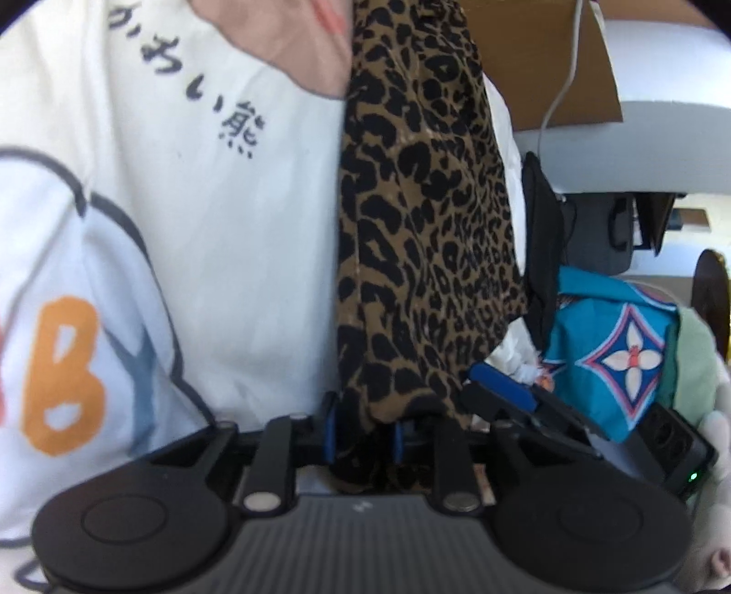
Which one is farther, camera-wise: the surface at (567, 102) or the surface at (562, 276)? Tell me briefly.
The surface at (562, 276) is the farther one.
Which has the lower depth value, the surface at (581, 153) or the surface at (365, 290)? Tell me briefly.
It looks like the surface at (365, 290) is nearer.
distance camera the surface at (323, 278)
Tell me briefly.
Roughly 5.3 in from the viewpoint.
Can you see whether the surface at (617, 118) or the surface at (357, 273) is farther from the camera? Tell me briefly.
That would be the surface at (617, 118).
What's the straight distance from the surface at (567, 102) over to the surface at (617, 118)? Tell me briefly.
Around 3.6 in.
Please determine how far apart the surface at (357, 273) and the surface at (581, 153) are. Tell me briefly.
22.0 in
